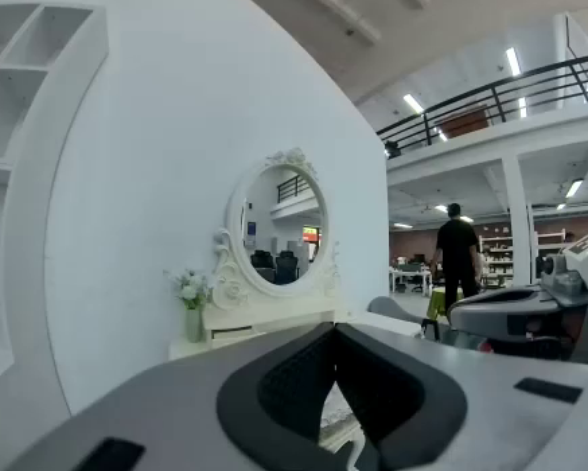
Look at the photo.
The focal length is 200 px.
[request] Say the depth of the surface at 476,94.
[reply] The camera is 2.28 m from the surface at 476,94.
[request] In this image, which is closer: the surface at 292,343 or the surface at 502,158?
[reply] The surface at 292,343 is closer to the camera.
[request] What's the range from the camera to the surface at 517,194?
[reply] Close to 1.62 m.
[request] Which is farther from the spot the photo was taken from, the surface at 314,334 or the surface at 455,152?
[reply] It would be the surface at 455,152.
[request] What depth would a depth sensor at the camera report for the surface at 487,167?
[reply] Maybe 2.13 m.
